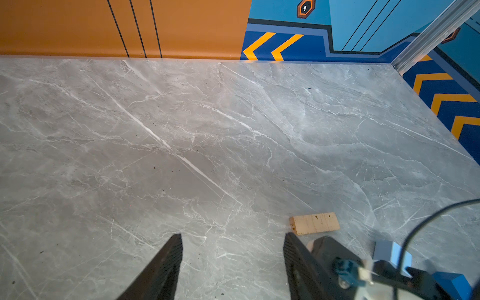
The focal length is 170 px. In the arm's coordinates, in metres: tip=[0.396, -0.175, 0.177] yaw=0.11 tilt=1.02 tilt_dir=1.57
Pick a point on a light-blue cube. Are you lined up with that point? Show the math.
Light-blue cube: pixel (387, 248)
Going straight down, the gripper lands at: (210, 251)
Offset right in the picture ≈ 0.264 m
Offset up in the picture ≈ 0.001 m
Picture right, in the arm's axes = (cos(yaw), sin(yaw)) = (cos(0.11), sin(0.11)) = (0.994, 0.110)
Picture up, in the arm's axes = (-sin(yaw), cos(yaw)) = (-0.110, 0.994)
Move = offset right × picture right + offset up × picture up = 0.264 × (0.994, 0.110) + 0.001 × (-0.110, 0.994) = (0.262, 0.030) m
Target = tip + move = (0.396, -0.175) + (0.262, 0.030) = (0.658, -0.145) m
Distance to move = √(0.262² + 0.030²) = 0.264 m
Lined up (within 0.02 m)? 0.264 ≥ 0.02, so no
